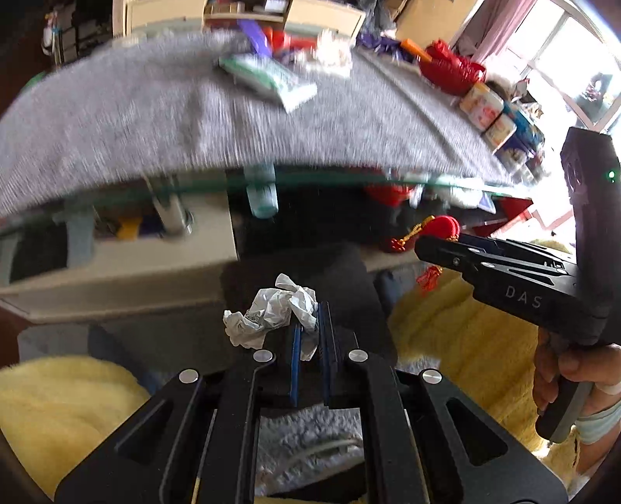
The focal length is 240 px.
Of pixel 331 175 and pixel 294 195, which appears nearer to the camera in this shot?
pixel 331 175

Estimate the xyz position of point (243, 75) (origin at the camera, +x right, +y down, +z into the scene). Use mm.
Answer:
(-67, -172, 183)

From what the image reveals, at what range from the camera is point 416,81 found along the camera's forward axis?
41.5 cm

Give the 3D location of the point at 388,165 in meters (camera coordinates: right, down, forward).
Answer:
(0.068, -0.074, 0.196)

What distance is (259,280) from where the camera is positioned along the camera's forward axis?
279 mm

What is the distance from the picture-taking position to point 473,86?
0.398m

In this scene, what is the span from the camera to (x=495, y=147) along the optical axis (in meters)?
0.418

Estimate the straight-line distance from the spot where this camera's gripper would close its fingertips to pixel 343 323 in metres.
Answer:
0.170

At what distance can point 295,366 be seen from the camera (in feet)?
0.237

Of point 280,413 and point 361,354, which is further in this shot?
point 280,413

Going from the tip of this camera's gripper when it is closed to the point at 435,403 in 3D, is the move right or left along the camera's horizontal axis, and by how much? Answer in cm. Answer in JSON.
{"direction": "right", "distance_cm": 3.3}

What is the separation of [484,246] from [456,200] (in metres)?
0.359

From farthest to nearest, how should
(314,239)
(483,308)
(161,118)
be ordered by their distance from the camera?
(314,239) > (483,308) > (161,118)

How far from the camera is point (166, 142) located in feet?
0.453

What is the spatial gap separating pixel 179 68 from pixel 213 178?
20.2 cm

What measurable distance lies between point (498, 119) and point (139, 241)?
2.483 ft

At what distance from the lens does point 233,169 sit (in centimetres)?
14.7

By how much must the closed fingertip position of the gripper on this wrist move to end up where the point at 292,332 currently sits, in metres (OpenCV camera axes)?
(-0.008, -0.001, -0.036)

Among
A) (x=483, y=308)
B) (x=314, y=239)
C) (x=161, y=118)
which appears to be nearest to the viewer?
(x=161, y=118)

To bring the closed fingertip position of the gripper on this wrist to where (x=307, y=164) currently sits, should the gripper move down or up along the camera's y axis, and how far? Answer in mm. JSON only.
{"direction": "up", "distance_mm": 97}

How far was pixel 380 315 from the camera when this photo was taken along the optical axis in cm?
30.3

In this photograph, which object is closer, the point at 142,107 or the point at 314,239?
the point at 142,107

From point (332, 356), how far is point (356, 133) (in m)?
0.198

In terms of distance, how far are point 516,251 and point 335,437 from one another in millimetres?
495

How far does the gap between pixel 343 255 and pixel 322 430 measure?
38.4 centimetres

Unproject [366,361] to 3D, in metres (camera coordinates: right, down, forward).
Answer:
(0.018, 0.036, 0.069)

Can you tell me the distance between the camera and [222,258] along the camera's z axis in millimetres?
285
